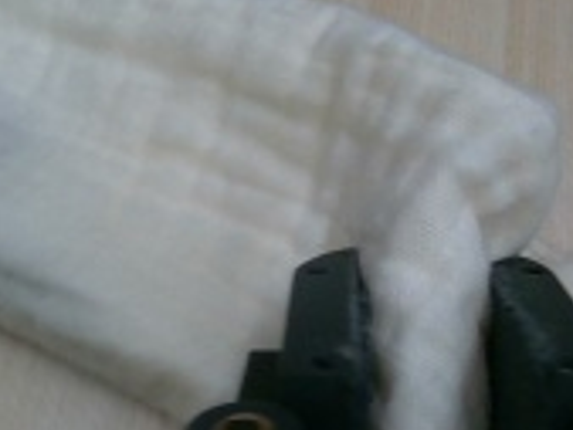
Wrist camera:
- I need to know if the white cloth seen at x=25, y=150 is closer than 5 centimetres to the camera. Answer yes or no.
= no
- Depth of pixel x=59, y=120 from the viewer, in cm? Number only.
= 12.5
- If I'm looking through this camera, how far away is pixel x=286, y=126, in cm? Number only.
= 12.0
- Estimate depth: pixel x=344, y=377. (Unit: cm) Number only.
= 7.4
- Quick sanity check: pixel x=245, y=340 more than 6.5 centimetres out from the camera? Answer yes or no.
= yes
